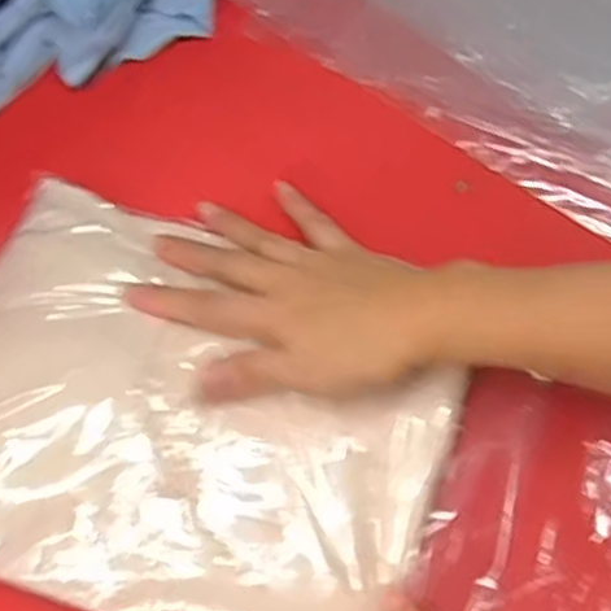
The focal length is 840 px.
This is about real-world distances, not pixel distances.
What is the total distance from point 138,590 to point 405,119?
302 mm

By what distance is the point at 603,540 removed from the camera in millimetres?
381

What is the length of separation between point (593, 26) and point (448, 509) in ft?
1.02

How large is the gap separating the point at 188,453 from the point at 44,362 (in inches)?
3.24

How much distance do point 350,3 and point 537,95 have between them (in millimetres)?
134

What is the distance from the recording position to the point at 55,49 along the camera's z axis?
53.3 cm

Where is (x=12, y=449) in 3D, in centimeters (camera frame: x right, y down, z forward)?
(-13.4, 6.7, 39.2)

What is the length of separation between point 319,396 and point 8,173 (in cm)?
26.6

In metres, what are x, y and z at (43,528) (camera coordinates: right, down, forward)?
(-0.119, 0.102, 0.385)

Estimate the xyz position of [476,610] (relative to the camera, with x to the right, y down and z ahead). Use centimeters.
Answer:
(7.5, 13.4, 35.8)

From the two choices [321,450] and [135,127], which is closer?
[321,450]

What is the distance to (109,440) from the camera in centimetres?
39.6

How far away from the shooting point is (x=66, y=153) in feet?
1.79

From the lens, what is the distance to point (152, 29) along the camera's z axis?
558mm

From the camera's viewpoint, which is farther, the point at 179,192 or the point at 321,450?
the point at 179,192

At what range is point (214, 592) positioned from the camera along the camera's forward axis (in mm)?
376

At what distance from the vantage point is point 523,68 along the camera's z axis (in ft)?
1.66

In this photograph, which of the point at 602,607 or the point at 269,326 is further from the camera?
the point at 269,326

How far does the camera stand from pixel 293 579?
379 millimetres

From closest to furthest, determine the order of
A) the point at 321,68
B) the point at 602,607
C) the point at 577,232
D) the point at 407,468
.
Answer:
the point at 602,607
the point at 407,468
the point at 577,232
the point at 321,68

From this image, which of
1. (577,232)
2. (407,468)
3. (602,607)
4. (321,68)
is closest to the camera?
(602,607)

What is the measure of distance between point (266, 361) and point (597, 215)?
8.01 inches

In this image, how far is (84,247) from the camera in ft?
1.50
